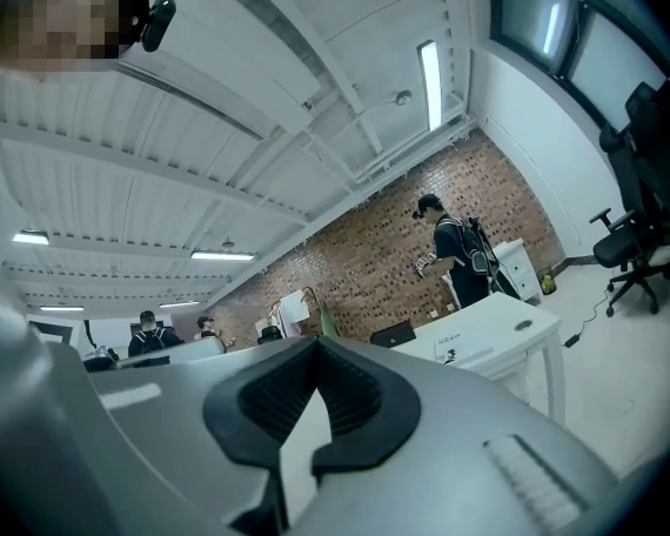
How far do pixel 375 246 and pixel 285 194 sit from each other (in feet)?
5.362

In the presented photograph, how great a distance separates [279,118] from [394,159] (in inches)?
79.12

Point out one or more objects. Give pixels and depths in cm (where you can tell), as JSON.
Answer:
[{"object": "book", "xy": [460, 349], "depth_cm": 55.5}, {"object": "table", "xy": [524, 328]}]

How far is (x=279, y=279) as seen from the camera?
3688mm

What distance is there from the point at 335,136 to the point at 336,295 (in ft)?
7.806

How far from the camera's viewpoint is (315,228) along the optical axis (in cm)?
323.1

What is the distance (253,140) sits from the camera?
4.724 feet

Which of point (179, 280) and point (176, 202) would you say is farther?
point (179, 280)

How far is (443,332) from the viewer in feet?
2.571

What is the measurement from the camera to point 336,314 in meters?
3.071

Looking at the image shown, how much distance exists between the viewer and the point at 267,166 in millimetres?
1870

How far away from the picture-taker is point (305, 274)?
3.369 metres

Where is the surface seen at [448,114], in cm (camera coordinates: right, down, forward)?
(162.4, -204.0, 170.0)

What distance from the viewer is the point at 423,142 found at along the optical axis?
7.342ft

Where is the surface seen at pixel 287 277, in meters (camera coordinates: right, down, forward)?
(-0.979, 0.215, 3.574)

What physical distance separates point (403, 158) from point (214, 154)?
8.694 ft
